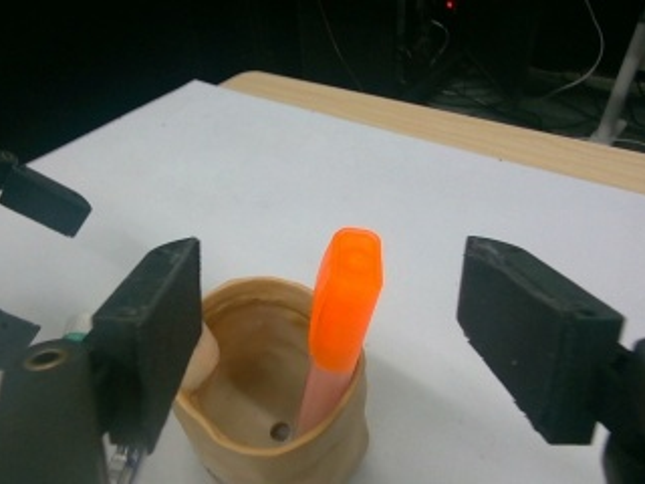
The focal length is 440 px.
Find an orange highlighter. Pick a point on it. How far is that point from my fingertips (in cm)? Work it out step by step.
Where the fingertips would meet: pixel (326, 266), depth ≈ 11.2 cm
Orange highlighter: pixel (343, 303), depth ≈ 11.3 cm
Ahead = object depth - fingertip depth = 11.3 - 11.2 = 0.1 cm
Right of the fingertips ≈ 0.5 cm
Down from the fingertips ≈ 1.0 cm
Distance = √(ahead² + right² + down²) = √(0.1² + 0.5² + 1.0²) = 1.1 cm
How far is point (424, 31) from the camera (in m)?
1.675
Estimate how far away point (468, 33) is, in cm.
168.1
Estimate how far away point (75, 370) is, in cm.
6.4
